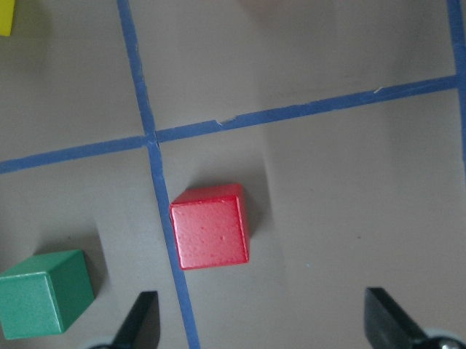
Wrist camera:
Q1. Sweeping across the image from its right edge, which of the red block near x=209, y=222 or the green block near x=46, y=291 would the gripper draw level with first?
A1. the red block

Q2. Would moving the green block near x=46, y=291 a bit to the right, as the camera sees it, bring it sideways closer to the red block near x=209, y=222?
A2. yes

